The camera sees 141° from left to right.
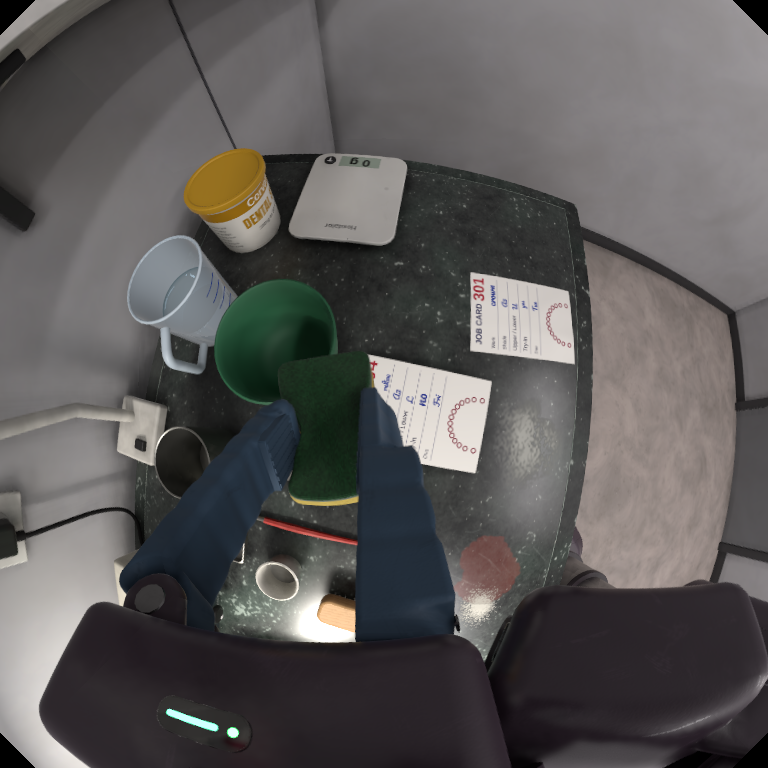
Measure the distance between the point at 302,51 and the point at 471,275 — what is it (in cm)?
82.9

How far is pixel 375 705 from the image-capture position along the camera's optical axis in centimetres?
3.0

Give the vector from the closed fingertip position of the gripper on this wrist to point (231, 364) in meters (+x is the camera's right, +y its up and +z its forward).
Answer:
(-0.139, 0.039, 0.094)

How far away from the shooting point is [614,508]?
1049mm

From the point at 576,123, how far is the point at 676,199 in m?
0.598

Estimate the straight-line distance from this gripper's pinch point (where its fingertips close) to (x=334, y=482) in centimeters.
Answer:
4.6

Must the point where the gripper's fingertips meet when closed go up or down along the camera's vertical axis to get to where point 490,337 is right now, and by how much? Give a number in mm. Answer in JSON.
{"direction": "up", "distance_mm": 75}

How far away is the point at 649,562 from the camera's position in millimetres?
1000

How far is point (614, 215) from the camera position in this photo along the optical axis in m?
1.006

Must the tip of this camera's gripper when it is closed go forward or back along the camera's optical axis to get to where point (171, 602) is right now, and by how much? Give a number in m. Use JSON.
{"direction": "back", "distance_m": 0.136}

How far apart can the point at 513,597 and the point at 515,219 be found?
521mm

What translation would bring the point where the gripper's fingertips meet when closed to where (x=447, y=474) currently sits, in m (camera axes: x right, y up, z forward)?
(0.083, -0.082, 0.142)

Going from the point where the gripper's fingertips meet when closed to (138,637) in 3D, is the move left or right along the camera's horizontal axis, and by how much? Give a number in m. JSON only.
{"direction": "left", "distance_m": 0.039}

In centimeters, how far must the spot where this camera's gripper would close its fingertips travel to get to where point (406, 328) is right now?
19.0

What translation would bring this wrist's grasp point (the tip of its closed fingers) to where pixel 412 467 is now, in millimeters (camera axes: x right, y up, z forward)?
(22, -9, -89)

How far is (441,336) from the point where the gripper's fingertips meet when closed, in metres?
0.198

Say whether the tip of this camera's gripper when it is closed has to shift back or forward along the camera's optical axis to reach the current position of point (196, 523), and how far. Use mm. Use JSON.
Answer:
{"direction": "back", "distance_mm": 105}

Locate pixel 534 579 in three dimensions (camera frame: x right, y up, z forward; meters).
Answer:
(0.193, -0.250, 0.314)

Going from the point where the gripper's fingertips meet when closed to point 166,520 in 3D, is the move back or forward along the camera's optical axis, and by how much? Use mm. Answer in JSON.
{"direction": "back", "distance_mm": 108}

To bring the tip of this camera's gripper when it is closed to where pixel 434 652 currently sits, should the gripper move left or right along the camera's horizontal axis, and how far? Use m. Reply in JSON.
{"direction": "right", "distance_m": 0.021}
